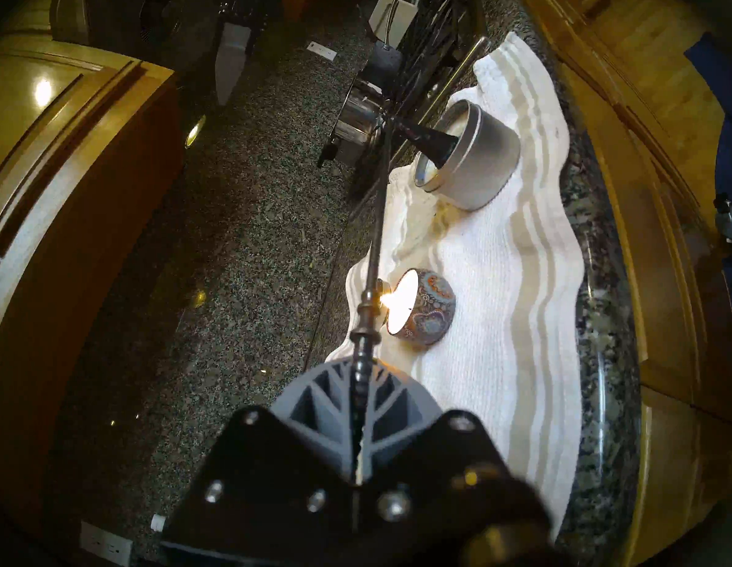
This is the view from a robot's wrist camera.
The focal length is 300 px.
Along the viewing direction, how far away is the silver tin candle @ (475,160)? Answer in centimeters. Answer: 21.4 centimetres or so.
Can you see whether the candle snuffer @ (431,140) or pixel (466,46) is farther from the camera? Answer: Pixel (466,46) is further away.
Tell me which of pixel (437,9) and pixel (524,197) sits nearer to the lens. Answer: pixel (524,197)
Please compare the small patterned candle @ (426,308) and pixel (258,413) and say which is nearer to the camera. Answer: Going with pixel (258,413).
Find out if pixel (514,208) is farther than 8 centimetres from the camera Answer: yes
